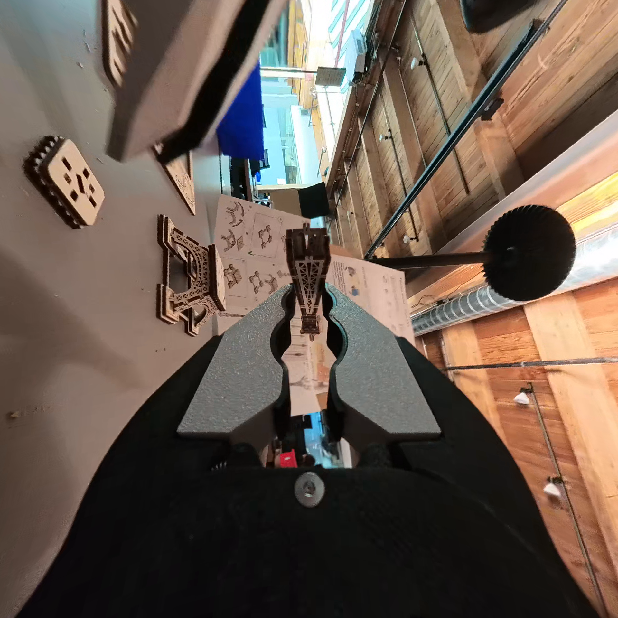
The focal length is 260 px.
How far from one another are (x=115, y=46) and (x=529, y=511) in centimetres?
26.8

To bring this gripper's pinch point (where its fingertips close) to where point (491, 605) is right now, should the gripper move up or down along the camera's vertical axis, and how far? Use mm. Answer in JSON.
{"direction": "down", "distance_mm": 57}

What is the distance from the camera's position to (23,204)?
87mm

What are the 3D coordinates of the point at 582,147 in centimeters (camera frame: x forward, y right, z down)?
(128.0, 135.0, -79.5)

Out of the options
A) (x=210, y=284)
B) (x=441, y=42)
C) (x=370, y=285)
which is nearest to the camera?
(x=210, y=284)

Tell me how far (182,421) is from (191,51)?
0.343 feet

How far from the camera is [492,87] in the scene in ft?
7.92

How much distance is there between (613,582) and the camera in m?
2.24

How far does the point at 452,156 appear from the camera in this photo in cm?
358.5

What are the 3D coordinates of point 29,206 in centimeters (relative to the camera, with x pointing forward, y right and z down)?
(8.9, -9.6, -3.5)

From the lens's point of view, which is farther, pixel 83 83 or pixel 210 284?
pixel 210 284

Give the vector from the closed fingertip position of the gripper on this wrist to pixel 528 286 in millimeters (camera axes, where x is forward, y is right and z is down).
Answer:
(934, 918, -78)

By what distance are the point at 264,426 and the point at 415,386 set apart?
0.04 meters

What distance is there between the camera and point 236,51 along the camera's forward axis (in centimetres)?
11.5

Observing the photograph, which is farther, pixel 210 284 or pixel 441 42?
pixel 441 42

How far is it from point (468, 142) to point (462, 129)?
632 mm

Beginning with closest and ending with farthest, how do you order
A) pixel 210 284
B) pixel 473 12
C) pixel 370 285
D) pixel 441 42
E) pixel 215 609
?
pixel 215 609 → pixel 473 12 → pixel 210 284 → pixel 370 285 → pixel 441 42

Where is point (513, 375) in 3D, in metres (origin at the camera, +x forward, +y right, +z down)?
(2.959, 2.338, 0.755)

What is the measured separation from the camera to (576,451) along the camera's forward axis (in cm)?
206.8

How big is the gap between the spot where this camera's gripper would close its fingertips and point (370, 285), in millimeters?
508

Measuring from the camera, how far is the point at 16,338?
0.08m

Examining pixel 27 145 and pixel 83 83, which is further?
pixel 83 83

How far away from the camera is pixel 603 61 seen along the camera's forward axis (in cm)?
199.1

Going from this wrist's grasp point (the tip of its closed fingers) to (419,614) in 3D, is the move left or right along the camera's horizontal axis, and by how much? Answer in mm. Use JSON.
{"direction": "right", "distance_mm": 16}

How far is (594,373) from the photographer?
6.935ft

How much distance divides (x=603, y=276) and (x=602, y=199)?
0.50 meters

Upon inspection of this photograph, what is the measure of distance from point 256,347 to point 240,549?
0.05 m
